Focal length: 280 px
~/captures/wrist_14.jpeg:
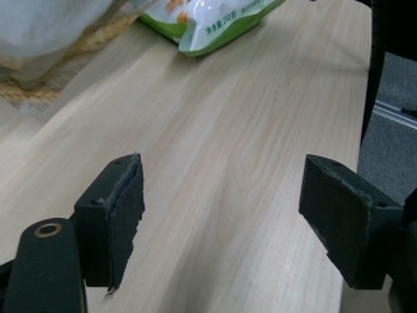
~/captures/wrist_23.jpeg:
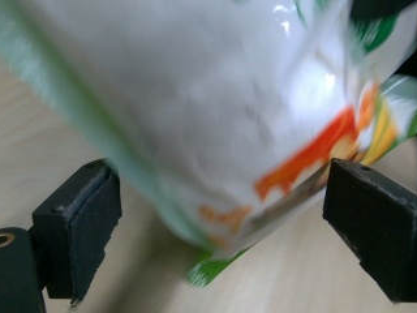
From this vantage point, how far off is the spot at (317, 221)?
0.192 m.
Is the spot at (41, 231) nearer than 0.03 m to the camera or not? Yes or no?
No.
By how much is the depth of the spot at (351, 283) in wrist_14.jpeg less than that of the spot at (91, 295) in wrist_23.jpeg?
0.043 m.
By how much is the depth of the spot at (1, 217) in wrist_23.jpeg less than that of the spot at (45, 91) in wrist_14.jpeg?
0.062 m.
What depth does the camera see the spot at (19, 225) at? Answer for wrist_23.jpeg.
0.121 m.
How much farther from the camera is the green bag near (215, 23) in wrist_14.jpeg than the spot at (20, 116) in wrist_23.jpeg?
0.072 m.
